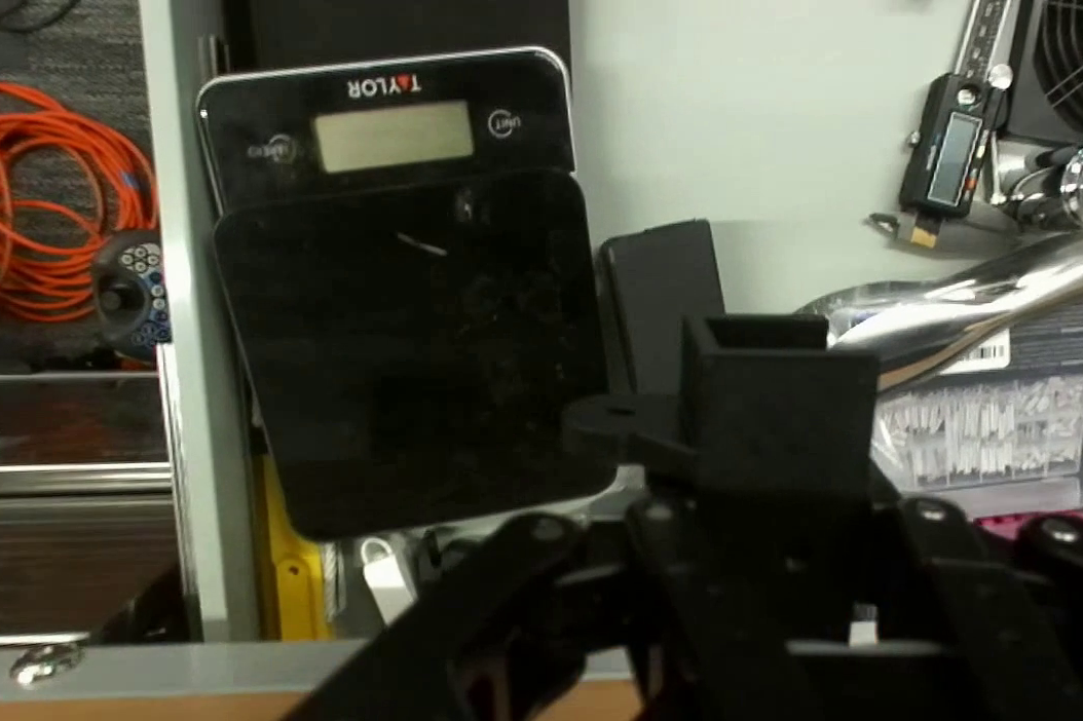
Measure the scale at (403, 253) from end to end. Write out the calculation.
Real span ≈ 19.7 cm
Edges: (377, 62), (438, 522)
Span in the image = √((438 − 377)² + (522 − 62)²) = 464 px
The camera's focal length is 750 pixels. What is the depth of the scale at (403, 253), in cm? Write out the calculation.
Distance from the camera = focal length × real span ÷ span in the image = 750 × 19.7 ÷ 464 = 31.8 cm
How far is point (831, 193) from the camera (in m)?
0.362
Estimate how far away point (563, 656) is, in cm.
11.8
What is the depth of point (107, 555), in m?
0.373
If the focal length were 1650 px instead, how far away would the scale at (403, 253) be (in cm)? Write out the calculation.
Distance from the camera = focal length × real span ÷ span in the image = 1650 × 19.7 ÷ 464 = 70.1 cm
